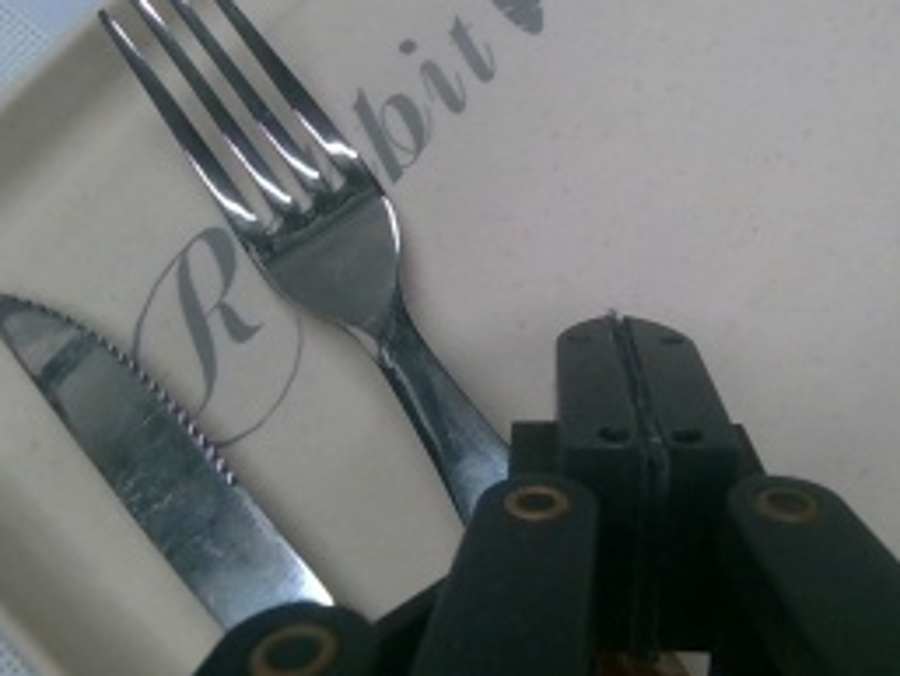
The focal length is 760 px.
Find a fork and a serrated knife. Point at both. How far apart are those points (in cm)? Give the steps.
Fork: at (320, 243), depth ≈ 12.5 cm
Serrated knife: at (159, 464), depth ≈ 11.6 cm
Offset across the image ≈ 4.2 cm
Depth offset = 12.5 - 11.6 = 0.9 cm
Total distance = sqrt(offset across the image^2 + depth offset^2) = sqrt(4.2^2 + 0.9^2) = 4.3 cm
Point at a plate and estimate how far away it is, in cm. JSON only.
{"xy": [877, 148], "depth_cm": 12.4}
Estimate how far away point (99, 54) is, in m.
0.13
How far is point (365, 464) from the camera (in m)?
0.12
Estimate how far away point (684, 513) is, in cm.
7.7
